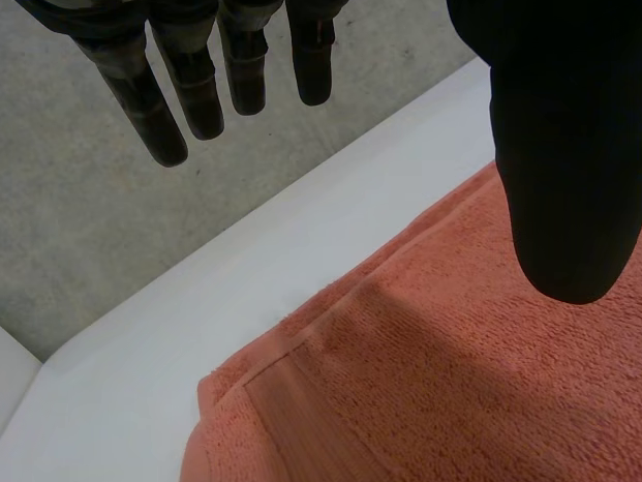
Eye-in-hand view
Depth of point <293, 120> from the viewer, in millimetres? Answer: Around 678 millimetres.
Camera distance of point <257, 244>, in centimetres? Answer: Around 52.9 centimetres.
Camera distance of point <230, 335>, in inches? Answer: Around 14.2 inches.
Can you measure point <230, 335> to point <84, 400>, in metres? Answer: Around 0.180 metres.
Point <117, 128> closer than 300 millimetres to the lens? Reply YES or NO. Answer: NO.
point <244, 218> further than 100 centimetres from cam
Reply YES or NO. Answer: NO.
